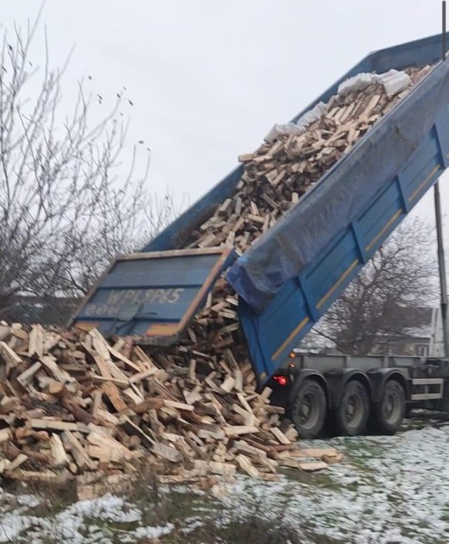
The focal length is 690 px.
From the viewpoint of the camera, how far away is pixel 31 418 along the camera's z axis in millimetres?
5953

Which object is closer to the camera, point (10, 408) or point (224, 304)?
point (10, 408)

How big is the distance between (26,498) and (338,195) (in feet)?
16.9

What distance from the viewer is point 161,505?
4.84 m

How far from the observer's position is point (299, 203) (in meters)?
8.05

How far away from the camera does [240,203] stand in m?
9.70

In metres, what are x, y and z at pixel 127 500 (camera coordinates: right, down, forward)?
(-0.71, 1.66, 5.03)

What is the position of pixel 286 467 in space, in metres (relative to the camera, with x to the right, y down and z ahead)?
(0.62, 1.95, 6.90)

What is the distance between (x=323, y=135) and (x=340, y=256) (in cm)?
212

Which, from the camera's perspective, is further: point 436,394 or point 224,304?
point 436,394

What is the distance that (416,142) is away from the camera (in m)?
9.40

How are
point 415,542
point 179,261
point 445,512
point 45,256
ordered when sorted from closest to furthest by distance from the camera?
point 415,542 → point 445,512 → point 179,261 → point 45,256

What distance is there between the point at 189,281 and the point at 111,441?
241 cm

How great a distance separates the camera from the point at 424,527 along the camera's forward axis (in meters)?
5.28

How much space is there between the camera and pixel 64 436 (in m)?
5.93

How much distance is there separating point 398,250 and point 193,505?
2612 centimetres

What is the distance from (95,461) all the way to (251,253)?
2.88 metres

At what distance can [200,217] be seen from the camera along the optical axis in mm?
9758

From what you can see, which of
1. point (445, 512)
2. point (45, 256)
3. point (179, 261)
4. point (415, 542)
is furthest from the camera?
point (45, 256)

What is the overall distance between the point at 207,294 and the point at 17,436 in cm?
263

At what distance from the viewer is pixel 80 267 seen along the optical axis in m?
15.5

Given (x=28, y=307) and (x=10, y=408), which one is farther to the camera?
(x=28, y=307)

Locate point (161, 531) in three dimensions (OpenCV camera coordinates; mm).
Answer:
(-412, 1704, 4531)
